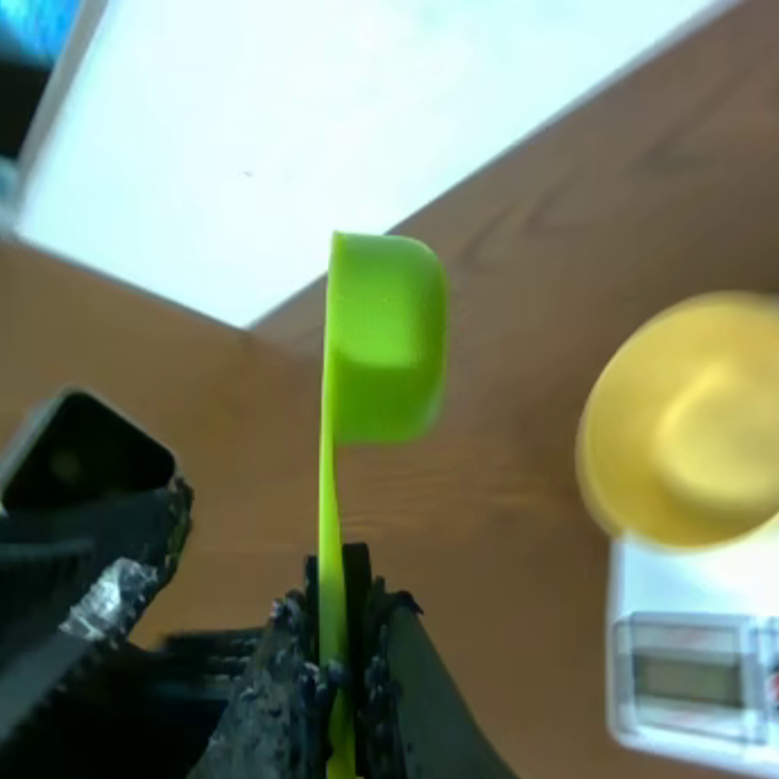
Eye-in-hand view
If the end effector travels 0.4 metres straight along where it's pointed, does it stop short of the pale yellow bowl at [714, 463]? no
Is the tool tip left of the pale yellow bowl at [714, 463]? yes
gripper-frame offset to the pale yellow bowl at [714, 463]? 0.191 metres to the right, 0.104 metres down and 0.244 metres forward
